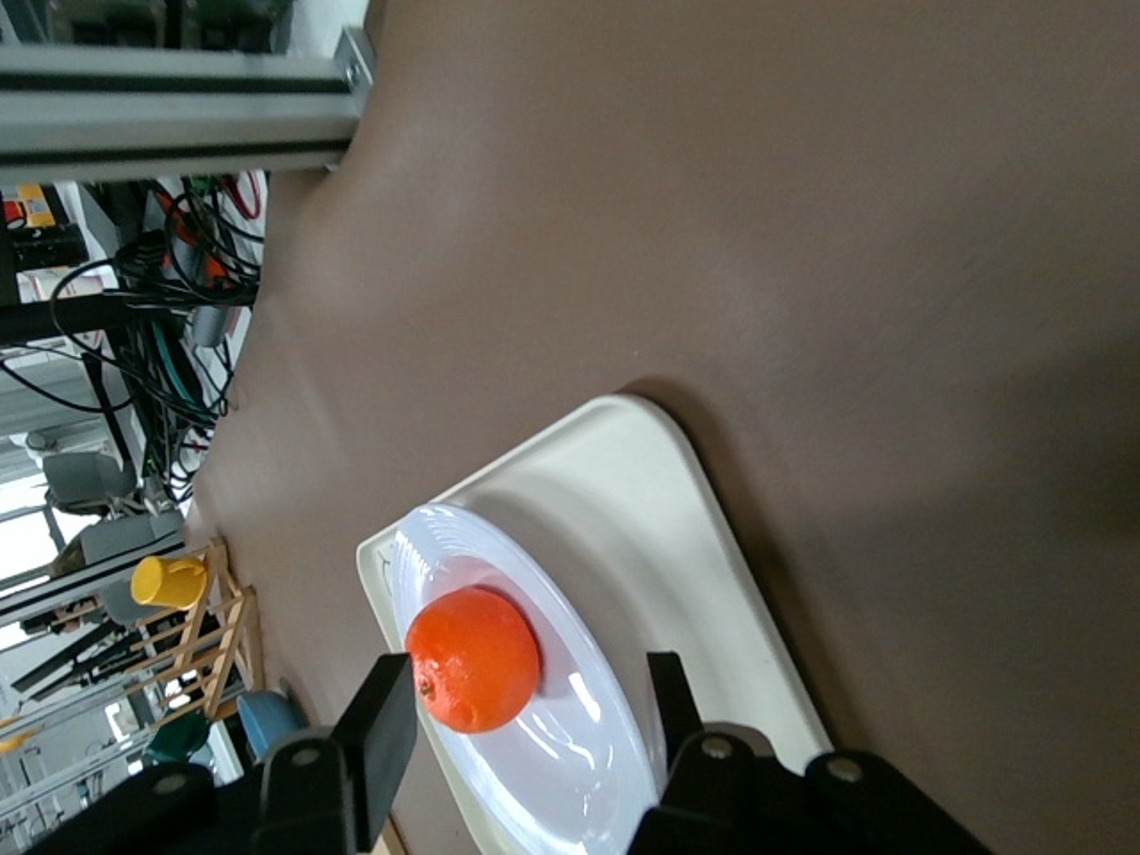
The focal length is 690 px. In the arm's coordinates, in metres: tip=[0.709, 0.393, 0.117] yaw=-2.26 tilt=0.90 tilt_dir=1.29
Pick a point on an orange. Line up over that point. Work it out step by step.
Orange: pixel (476, 667)
Going straight down, the gripper lands at: (796, 512)
Offset right in the image ~ -0.101 m
Offset up in the image ~ -0.098 m
Image right, in the arm's axes = (cos(yaw), sin(yaw)) = (cos(-2.26), sin(-2.26)) = (-0.636, -0.772)
Image up, in the arm's axes = (-sin(yaw), cos(yaw)) = (0.772, -0.636)
Move = offset right * image right + offset up * image up = -0.101 * (-0.636, -0.772) + (-0.098) * (0.772, -0.636) = (-0.011, 0.140) m
Goal = tip + move = (0.709, 0.393) + (-0.011, 0.140) = (0.698, 0.533) m
Distance to move = sqrt((-0.011)**2 + 0.140**2) = 0.140 m
Lined up before the move (within 0.02 m)? 0.140 >= 0.02, so no
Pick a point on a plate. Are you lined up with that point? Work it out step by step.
Plate: pixel (563, 775)
Going straight down, the gripper lands at: (796, 512)
Offset right in the image ~ -0.078 m
Offset up in the image ~ -0.169 m
Image right, in the arm's axes = (cos(yaw), sin(yaw)) = (cos(-2.26), sin(-2.26)) = (-0.636, -0.772)
Image up, in the arm's axes = (-sin(yaw), cos(yaw)) = (0.772, -0.636)
Move = offset right * image right + offset up * image up = -0.078 * (-0.636, -0.772) + (-0.169) * (0.772, -0.636) = (-0.081, 0.168) m
Goal = tip + move = (0.709, 0.393) + (-0.081, 0.168) = (0.628, 0.561) m
Distance to move = sqrt((-0.081)**2 + 0.168**2) = 0.187 m
Lined up (within 0.02 m)? 0.187 >= 0.02, so no
